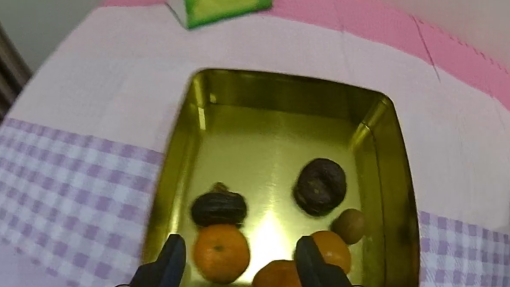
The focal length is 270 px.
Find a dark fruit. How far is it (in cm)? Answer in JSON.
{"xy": [320, 189], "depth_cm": 19.0}
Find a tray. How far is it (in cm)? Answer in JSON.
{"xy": [246, 131], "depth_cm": 23.5}
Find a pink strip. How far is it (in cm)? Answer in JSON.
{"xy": [370, 18], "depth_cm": 34.3}
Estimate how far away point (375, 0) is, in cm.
36.7
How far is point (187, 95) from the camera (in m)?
0.198
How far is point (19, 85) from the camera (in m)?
0.751
